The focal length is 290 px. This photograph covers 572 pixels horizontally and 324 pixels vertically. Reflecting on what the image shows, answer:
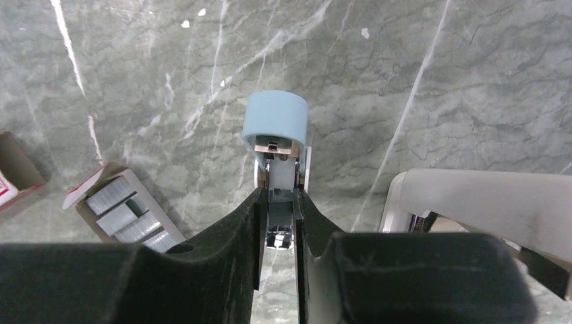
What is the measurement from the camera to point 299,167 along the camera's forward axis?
14.5 cm

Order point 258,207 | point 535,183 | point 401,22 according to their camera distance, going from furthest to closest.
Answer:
point 401,22 → point 258,207 → point 535,183

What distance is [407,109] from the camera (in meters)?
0.156

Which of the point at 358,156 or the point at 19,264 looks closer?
the point at 19,264

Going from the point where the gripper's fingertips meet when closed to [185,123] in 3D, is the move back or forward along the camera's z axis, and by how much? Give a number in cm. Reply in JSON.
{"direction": "forward", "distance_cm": 1.9}

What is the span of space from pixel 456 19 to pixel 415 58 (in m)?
0.026

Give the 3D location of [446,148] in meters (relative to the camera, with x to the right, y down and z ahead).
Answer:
(0.085, -0.006, 0.159)

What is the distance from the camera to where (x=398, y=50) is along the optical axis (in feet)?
0.487

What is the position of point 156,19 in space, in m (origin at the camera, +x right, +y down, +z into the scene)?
(-0.072, -0.075, 0.154)

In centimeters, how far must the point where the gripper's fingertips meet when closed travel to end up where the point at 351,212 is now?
5.0

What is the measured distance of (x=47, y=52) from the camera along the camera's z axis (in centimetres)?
16.4

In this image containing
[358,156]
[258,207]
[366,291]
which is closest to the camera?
[366,291]

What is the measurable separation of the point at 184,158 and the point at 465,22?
16.7 cm

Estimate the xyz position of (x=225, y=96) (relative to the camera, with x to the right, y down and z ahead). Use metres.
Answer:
(-0.036, -0.035, 0.162)

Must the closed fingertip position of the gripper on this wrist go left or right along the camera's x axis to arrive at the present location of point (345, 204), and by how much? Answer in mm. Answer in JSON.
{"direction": "right", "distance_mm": 37}

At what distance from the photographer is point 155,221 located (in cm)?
17.9

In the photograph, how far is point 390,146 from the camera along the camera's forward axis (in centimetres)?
16.2

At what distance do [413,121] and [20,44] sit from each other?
8.81 inches

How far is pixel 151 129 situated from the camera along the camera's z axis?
171mm

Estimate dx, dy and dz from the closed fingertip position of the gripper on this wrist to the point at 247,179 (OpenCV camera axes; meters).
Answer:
(-0.020, -0.007, 0.026)

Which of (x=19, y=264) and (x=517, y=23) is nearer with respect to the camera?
(x=19, y=264)

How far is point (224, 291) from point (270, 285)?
0.142 m

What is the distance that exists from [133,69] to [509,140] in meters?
0.209

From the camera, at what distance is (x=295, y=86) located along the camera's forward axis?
0.158 m

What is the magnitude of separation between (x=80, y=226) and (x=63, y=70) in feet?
0.330

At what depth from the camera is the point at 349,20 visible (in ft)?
0.481
